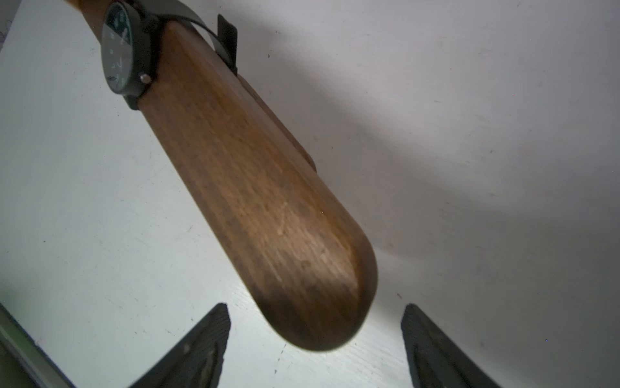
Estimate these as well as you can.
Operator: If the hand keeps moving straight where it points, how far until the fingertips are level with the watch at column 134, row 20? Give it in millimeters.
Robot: 62 mm.
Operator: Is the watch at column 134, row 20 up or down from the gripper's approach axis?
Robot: Up.
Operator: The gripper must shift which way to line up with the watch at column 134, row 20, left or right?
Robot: Left.
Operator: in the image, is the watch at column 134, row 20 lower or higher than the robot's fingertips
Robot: Higher.
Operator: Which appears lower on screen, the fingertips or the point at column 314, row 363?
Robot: The point at column 314, row 363.
